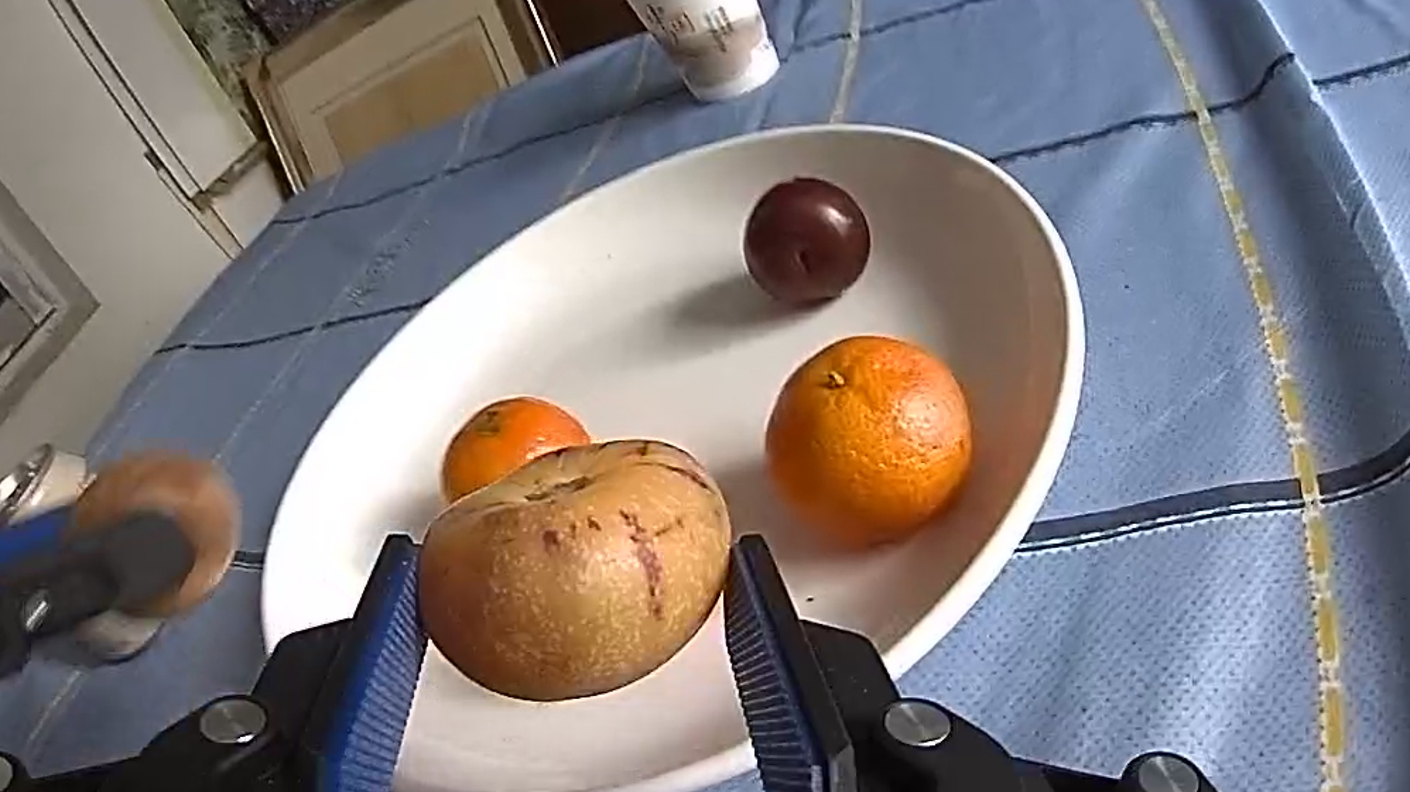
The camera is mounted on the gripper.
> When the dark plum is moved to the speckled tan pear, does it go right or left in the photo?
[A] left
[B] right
A
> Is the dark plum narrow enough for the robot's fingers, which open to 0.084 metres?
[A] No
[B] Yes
B
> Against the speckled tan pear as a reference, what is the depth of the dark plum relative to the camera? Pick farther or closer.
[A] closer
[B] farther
B
